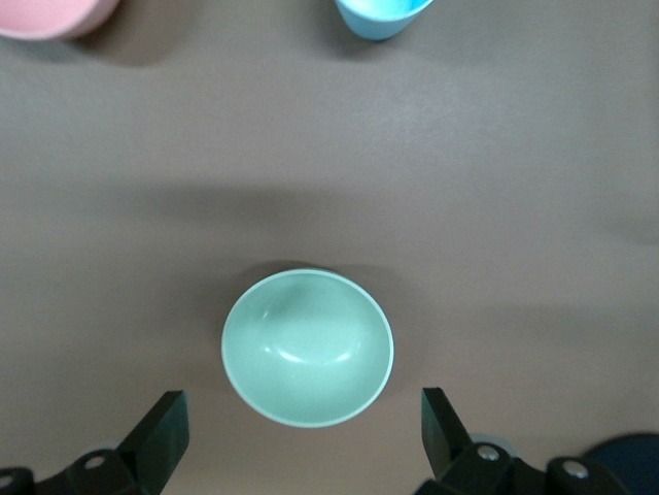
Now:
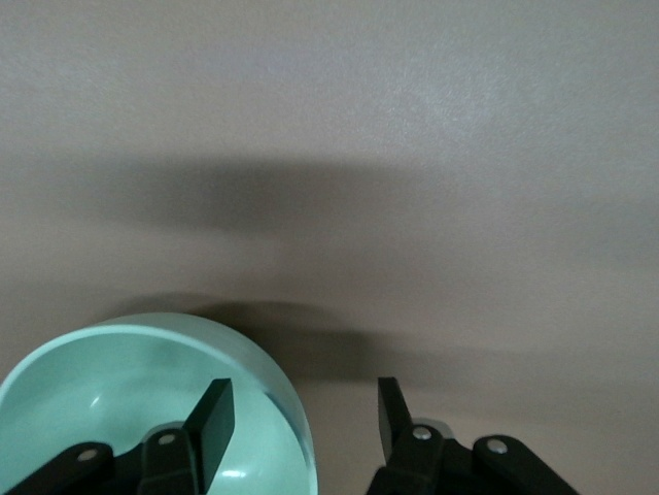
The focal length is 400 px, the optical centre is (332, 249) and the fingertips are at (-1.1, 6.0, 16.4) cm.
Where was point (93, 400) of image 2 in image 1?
[265, 314]
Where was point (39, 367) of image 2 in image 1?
[244, 301]
